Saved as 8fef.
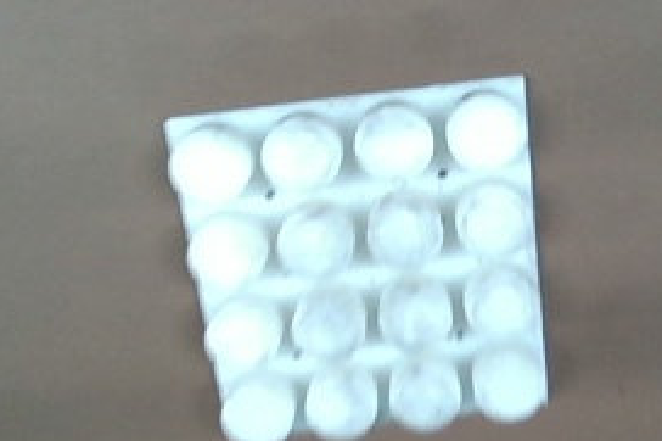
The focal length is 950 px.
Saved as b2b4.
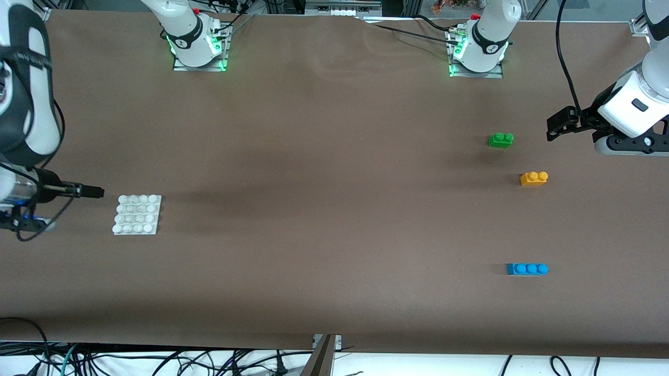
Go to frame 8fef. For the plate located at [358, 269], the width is 128 mm.
